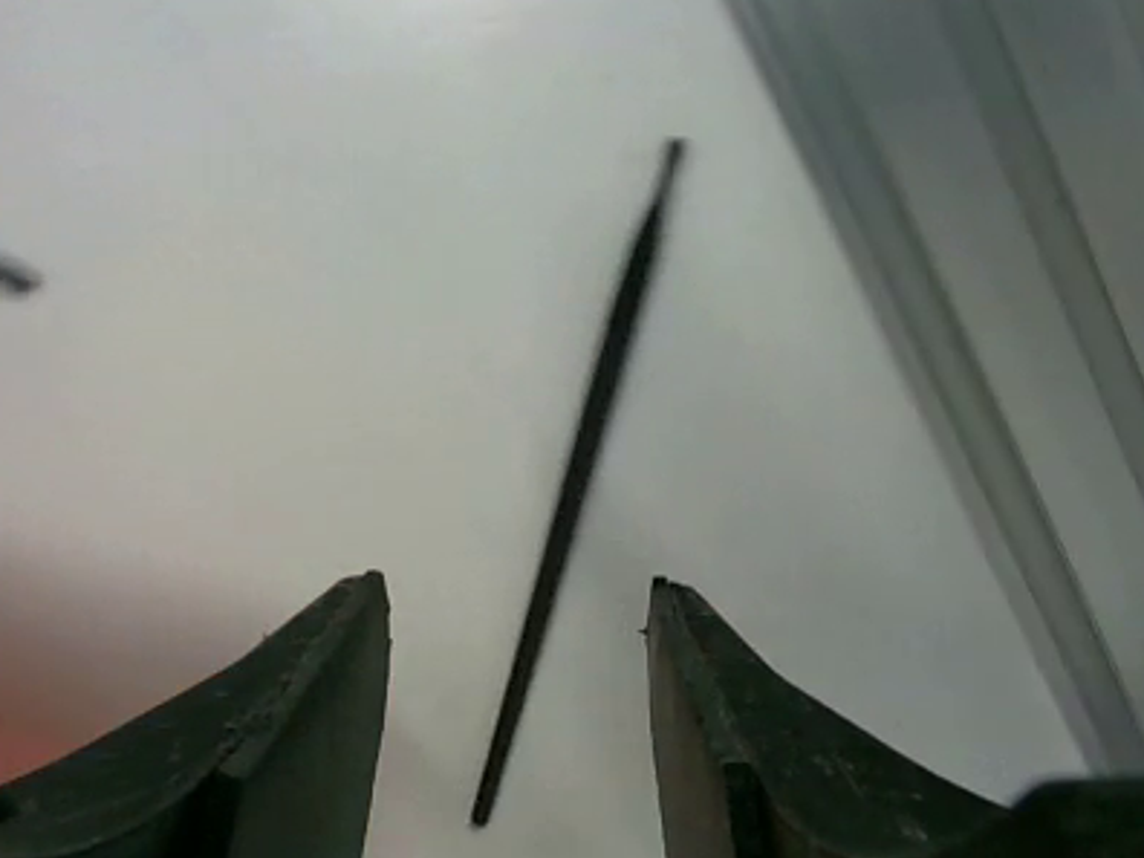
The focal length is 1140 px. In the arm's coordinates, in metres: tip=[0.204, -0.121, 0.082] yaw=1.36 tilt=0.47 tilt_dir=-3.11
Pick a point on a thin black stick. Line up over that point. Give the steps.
Thin black stick: pixel (625, 313)
Spot straight below the gripper: (585, 389)
Gap right in the picture ≈ 0.008 m
Gap up in the picture ≈ 0.015 m
Picture right, in the arm's axes = (cos(yaw), sin(yaw)) = (cos(1.36), sin(1.36)) = (0.209, 0.978)
Picture up, in the arm's axes = (-sin(yaw), cos(yaw)) = (-0.978, 0.209)
Move = gap right * picture right + gap up * picture up = 0.008 * (0.209, 0.978) + 0.015 * (-0.978, 0.209) = (-0.013, 0.011) m
New position = tip + move = (0.204, -0.121) + (-0.013, 0.011) = (0.191, -0.110) m
Distance to move = sqrt((-0.013)^2 + 0.011^2) = 0.017 m
Lined up before the move (within 0.02 m)? 0.017 < 0.02, so yes
